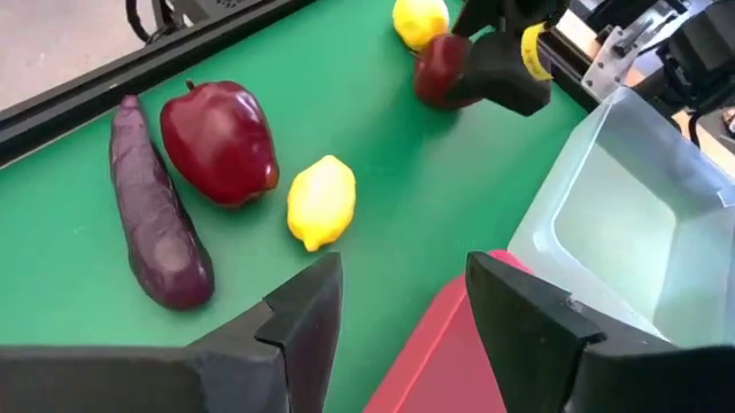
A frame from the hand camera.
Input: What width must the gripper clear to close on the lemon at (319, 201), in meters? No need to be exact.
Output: Around 0.06 meters
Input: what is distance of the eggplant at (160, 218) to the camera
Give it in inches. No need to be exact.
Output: Around 9 inches
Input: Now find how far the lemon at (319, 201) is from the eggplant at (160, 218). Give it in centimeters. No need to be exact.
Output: Around 10 centimeters
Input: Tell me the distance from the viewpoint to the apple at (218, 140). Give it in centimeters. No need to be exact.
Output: Around 23 centimeters
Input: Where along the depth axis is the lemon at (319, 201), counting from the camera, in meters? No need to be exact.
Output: Around 0.25 meters
